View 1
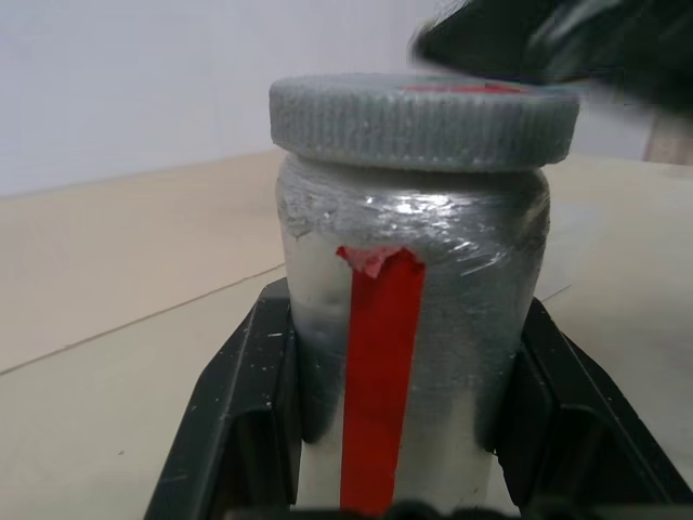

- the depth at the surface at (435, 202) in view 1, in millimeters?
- about 56 millimeters
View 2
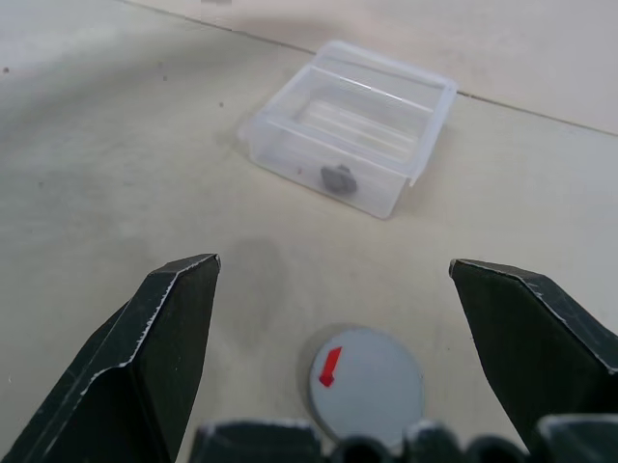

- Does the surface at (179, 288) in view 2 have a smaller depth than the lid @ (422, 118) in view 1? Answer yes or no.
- no
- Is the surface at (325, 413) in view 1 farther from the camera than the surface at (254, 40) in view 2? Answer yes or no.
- no
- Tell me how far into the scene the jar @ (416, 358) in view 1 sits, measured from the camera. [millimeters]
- about 62 millimeters
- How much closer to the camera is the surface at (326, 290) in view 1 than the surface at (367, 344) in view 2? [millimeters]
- 101 millimeters
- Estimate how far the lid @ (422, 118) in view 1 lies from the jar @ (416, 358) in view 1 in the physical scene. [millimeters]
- about 33 millimeters
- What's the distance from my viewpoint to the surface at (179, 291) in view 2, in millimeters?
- about 73 millimeters
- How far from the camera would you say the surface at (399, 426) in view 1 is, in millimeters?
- about 65 millimeters
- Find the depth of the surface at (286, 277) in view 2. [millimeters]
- about 191 millimeters
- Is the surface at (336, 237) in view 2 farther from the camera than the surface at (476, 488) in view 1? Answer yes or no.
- yes
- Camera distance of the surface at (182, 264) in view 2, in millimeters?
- about 87 millimeters
